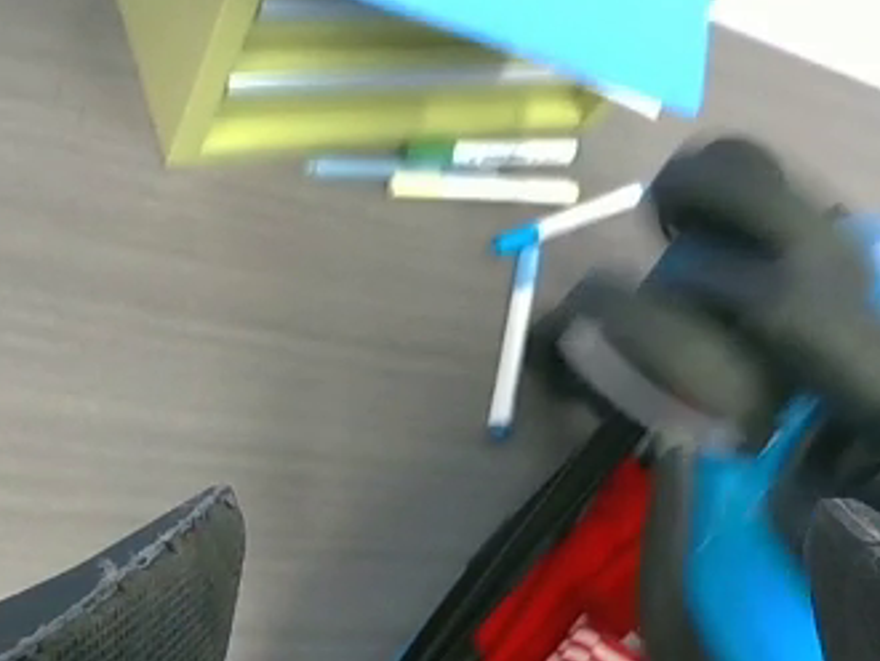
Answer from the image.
If the photo were rotated a quarter turn counterclockwise, would the red cloth at pixel (588, 577) end up nearer the top or bottom?
top
In normalised coordinates running from -1 at the left edge to +1 at the right edge, is the red cloth at pixel (588, 577)'s horizontal coordinate positive or negative?
positive
